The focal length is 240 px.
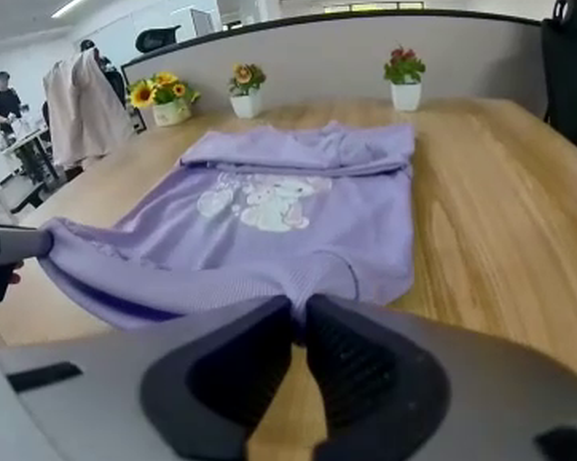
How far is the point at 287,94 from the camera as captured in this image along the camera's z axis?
72.5 cm

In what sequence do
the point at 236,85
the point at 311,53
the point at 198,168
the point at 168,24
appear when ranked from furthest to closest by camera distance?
the point at 168,24
the point at 311,53
the point at 236,85
the point at 198,168

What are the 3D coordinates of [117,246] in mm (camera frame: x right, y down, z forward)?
(-226, 29, 287)

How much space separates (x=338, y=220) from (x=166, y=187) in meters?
0.30

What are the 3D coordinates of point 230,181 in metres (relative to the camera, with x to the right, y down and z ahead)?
(-0.094, -0.077, 0.374)

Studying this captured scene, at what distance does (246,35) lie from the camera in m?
0.60

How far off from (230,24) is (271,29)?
4771mm

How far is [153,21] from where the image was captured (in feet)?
11.29

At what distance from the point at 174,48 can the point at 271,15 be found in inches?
195.73

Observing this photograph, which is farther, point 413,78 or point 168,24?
point 168,24

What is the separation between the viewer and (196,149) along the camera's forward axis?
44.1cm

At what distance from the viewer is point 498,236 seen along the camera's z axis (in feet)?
0.70

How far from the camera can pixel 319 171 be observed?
34.3 centimetres

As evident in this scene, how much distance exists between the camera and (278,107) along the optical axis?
0.65 meters

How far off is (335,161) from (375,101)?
1.282 feet

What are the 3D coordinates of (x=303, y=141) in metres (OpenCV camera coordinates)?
(0.027, -0.157, 0.404)

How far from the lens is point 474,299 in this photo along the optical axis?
0.18 m

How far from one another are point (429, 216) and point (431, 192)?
4.9 centimetres

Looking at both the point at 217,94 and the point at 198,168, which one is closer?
the point at 198,168

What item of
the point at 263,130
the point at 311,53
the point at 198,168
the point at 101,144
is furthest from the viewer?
the point at 101,144

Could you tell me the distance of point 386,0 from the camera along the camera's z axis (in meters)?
3.76

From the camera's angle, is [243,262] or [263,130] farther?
[263,130]

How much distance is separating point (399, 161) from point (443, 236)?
0.416 ft
